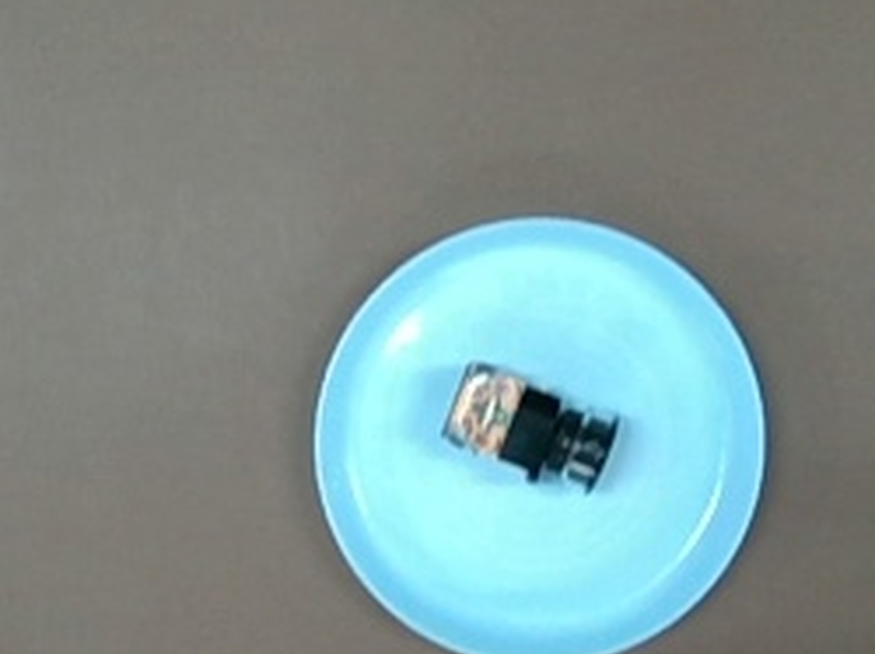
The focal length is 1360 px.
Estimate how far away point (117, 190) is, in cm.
58.0
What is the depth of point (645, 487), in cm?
57.5
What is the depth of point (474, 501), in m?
0.580
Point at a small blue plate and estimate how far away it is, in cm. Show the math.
Pixel: (505, 568)
Opposite edges: (316, 444), (764, 444)
Size in pixels = 764 - 316 = 448 px
Physical size: about 18.7 cm
Depth = focal length * physical size / size in pixels = 1360 * 18.7 / 448 = 56.8 cm
